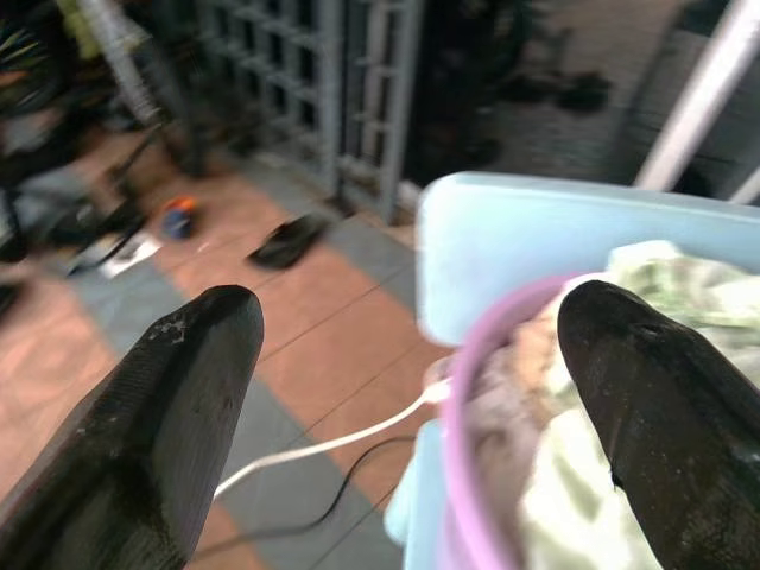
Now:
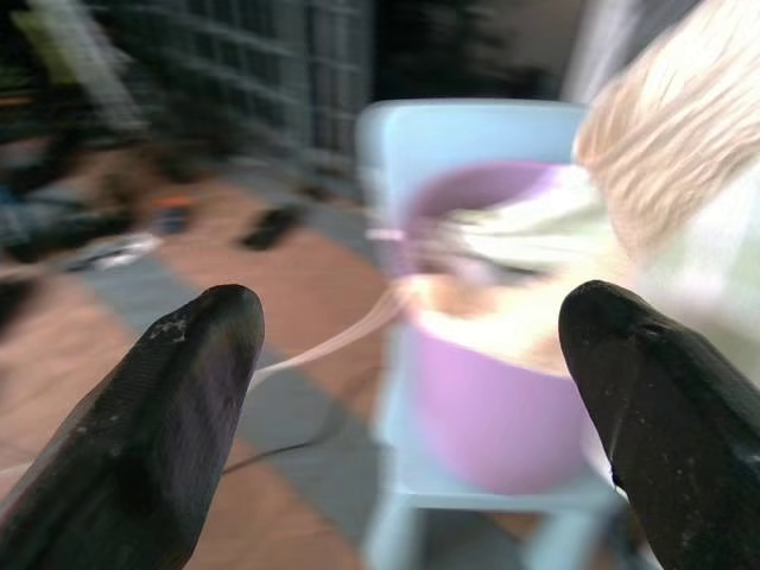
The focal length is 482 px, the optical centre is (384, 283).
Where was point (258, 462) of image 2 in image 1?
[245, 541]
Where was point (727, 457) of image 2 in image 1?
on the gripper
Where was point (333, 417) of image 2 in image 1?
[336, 492]
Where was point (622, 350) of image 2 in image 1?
on the gripper
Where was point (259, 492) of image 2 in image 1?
out of view
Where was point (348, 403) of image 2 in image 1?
[356, 475]
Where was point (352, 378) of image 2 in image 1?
[363, 443]
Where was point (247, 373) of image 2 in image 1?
on the gripper
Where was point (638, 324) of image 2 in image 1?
on the gripper
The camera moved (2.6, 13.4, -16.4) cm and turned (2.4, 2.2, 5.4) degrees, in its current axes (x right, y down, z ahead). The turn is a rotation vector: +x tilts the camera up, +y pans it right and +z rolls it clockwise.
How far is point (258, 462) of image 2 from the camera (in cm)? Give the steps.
Match in image 1: (245, 541)
Lens distortion: small
With the camera's turn undone = (245, 541) rotated by (-2.4, -2.2, -5.4) degrees = (248, 584)
Disparity in y = 584 - 462 = 122 px
Pixels from centre = 584 - 283 = 301 px
Depth = (focal length * move down - pixels from centre * move ahead) / disparity = (482 * 13.4 - 301 * (-16.4)) / 122 = (6458.8 - (-4936.4)) / 122 = 11395.2 / 122 = 93.4 cm
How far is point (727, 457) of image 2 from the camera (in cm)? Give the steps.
Match in image 1: it moves with the camera, so can't triangulate
Depth by eye: about 5.8 cm
